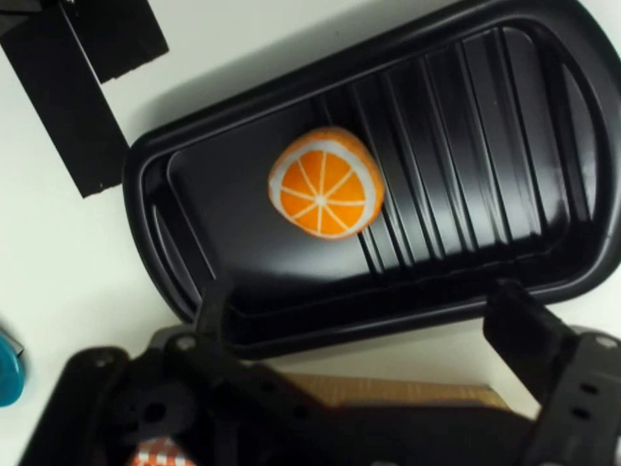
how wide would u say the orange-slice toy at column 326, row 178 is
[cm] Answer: 5.5 cm.
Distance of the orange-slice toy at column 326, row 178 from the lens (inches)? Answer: 9.0 in.
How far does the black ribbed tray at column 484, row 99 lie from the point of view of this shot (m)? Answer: 0.232 m.
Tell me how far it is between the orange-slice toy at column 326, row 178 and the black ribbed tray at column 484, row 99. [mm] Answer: 87 mm.
